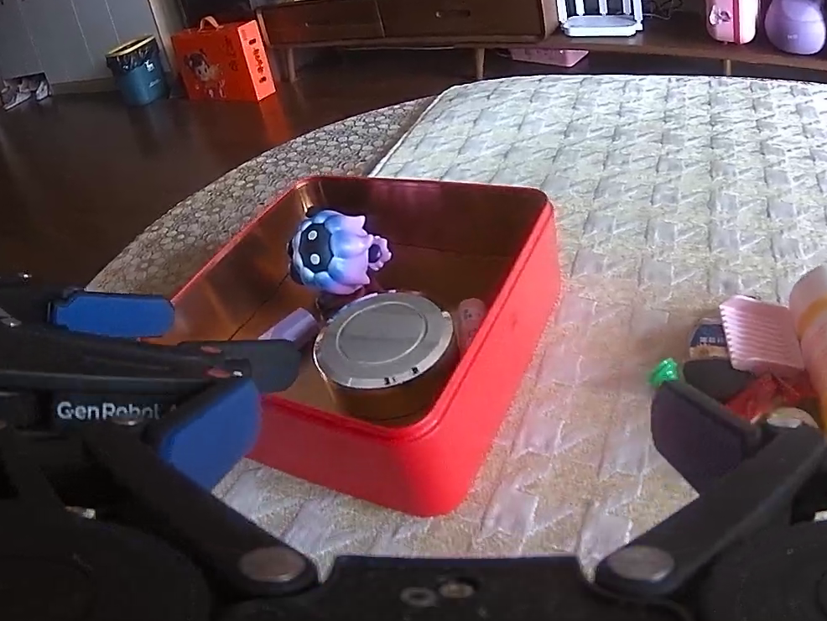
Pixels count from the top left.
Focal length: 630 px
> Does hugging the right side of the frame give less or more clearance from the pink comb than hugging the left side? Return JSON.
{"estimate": "less"}
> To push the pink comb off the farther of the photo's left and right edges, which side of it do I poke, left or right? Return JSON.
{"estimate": "right"}
